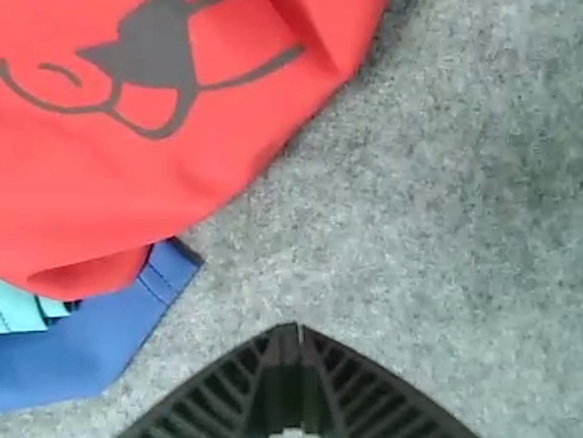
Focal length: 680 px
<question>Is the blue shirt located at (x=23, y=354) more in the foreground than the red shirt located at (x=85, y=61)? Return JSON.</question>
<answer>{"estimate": false}</answer>
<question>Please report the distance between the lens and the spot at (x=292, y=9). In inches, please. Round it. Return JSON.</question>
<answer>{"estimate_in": 7}</answer>
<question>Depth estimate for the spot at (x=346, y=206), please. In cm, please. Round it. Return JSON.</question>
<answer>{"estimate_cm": 22}</answer>
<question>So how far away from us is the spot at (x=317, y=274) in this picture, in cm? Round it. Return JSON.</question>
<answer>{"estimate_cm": 23}</answer>
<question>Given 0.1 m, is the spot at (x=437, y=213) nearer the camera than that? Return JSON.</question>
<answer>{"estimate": false}</answer>
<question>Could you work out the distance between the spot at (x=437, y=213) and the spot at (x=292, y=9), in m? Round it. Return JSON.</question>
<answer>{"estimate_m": 0.08}</answer>
